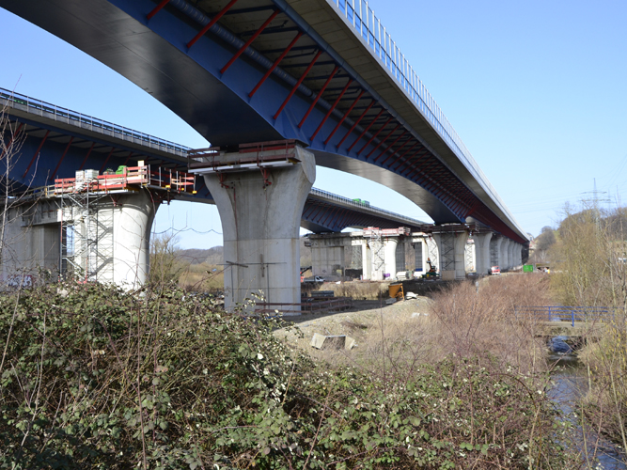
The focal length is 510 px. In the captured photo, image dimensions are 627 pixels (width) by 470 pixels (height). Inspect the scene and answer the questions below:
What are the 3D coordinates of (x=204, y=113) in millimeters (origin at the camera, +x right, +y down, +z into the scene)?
(-4364, -4874, 20349)

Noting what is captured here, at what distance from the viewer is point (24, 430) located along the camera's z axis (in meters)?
5.35

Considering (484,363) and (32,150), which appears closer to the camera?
(484,363)

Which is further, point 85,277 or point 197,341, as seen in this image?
point 85,277

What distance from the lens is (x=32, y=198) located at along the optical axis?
3075 centimetres

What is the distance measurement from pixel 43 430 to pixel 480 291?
32.0m

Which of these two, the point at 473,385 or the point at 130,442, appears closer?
the point at 130,442

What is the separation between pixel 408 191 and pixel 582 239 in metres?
15.7

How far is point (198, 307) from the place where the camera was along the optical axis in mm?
8407

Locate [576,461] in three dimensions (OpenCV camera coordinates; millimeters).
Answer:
(4054, 3481, 7802)

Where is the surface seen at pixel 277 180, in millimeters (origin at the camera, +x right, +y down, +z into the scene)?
(-1674, -2535, 23821)

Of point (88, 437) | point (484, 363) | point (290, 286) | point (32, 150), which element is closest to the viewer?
point (88, 437)

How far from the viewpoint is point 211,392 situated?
24.3 ft

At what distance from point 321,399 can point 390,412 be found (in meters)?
1.34

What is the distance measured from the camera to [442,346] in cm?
1647

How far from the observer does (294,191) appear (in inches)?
931

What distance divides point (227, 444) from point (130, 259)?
27.1 m

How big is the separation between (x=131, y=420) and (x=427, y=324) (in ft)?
60.0

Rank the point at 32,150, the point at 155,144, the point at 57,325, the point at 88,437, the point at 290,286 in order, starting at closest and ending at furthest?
1. the point at 88,437
2. the point at 57,325
3. the point at 290,286
4. the point at 32,150
5. the point at 155,144

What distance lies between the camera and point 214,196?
24663mm

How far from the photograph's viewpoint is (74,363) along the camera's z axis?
6479 millimetres

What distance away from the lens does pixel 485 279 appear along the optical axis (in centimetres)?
5841

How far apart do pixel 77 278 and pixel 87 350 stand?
303 centimetres
